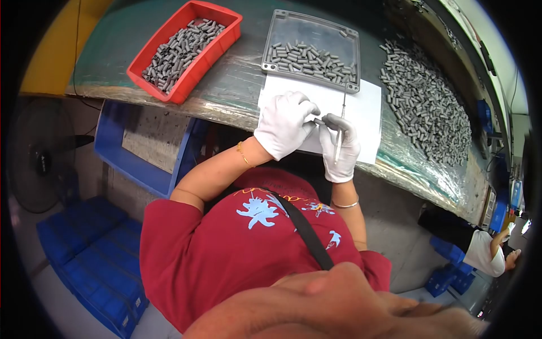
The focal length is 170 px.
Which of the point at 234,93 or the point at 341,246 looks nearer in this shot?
the point at 341,246

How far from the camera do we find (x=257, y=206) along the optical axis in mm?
226

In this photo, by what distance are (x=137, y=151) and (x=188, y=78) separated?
0.70 metres

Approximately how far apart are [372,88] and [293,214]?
375 mm

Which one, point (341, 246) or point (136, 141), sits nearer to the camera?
point (341, 246)

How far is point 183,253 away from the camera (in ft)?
0.54

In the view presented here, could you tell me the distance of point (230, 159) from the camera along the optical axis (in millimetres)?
295

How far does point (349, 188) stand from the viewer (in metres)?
0.32

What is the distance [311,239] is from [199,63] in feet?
1.22

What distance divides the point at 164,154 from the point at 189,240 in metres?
0.68

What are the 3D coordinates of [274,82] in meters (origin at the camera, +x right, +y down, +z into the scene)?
(0.005, -0.197, 0.343)

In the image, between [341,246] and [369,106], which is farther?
[369,106]

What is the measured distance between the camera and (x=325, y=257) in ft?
0.67

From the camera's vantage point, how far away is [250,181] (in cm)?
37.6

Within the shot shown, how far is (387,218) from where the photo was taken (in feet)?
4.60

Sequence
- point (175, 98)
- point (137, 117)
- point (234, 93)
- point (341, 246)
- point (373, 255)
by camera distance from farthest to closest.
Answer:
point (137, 117), point (234, 93), point (175, 98), point (373, 255), point (341, 246)

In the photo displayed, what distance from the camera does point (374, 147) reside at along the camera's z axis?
0.37 meters

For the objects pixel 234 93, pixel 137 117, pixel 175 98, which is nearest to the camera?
pixel 175 98

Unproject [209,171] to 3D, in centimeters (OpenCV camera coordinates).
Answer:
(-11.4, -0.2, 30.2)

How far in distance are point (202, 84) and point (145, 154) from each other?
0.62 meters

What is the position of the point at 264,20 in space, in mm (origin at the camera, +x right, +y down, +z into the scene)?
(-19, -383, 310)

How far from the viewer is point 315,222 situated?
24.0 cm

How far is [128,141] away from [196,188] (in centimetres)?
79.8
